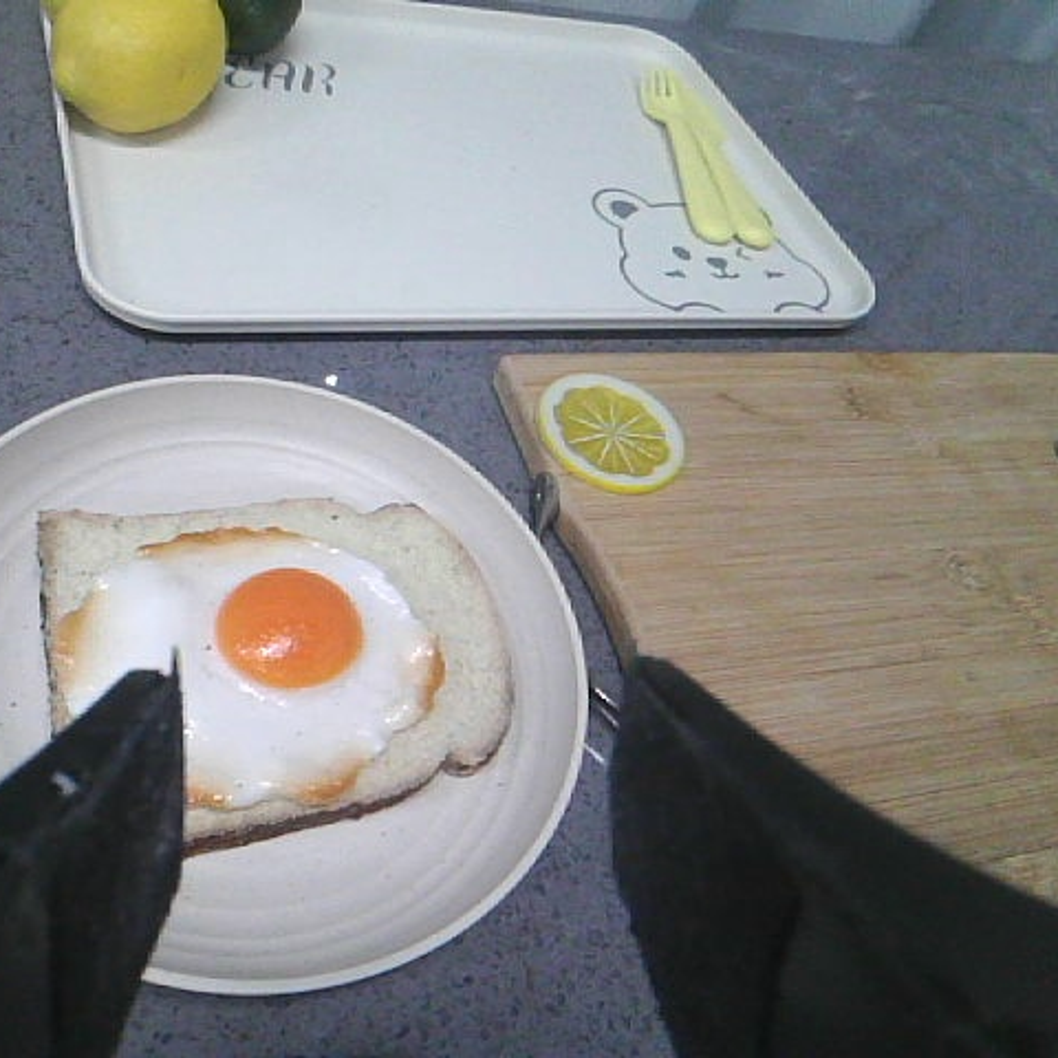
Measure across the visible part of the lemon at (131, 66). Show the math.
True size ≈ 7.2 cm
Edge pixels: (51, 66), (221, 66)
Size in pixels = 221 - 51 = 170 px
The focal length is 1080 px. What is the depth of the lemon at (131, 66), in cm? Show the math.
Depth = focal length * true size / size in pixels = 1080 * 7.2 / 170 = 45.7 cm
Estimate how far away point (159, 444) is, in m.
0.362
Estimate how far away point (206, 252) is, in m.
0.447
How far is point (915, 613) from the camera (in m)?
0.390
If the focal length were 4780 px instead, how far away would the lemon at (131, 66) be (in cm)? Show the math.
Depth = focal length * true size / size in pixels = 4780 * 7.2 / 170 = 202.4 cm
